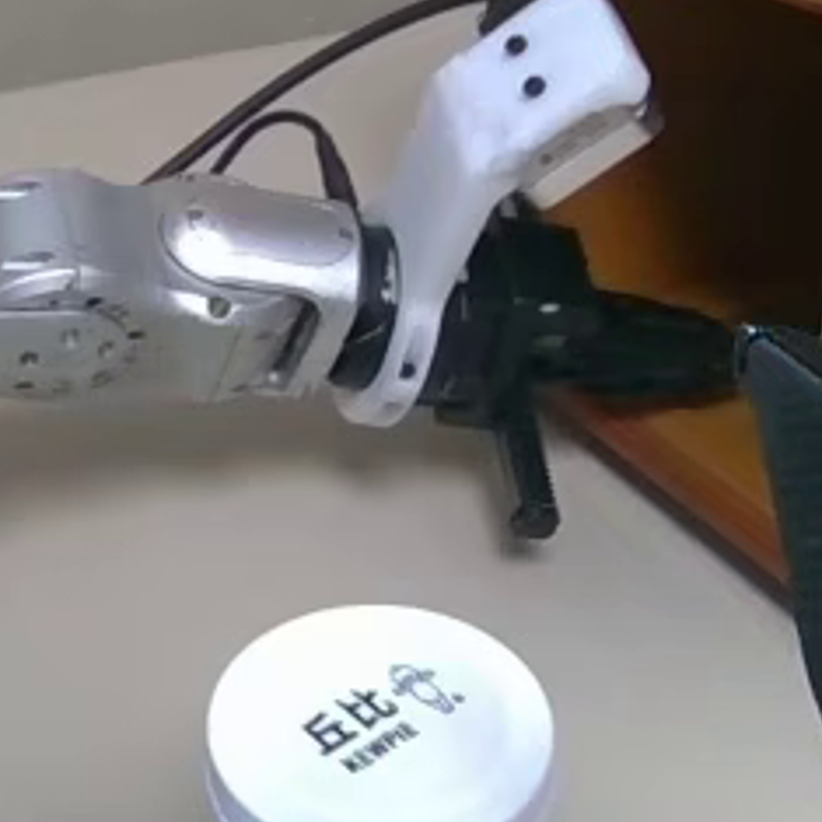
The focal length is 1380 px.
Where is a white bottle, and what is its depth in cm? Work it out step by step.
Position in the image: (376, 732)
Edges: (211, 795), (550, 795)
Size in the image = 550 - 211 = 339 px
Real size ≈ 5.3 cm
Distance = focal length * real size / size in the image = 1380 * 5.3 / 339 = 21.6 cm
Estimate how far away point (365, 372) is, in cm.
37.0
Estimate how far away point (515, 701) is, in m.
0.228
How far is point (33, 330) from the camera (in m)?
0.338
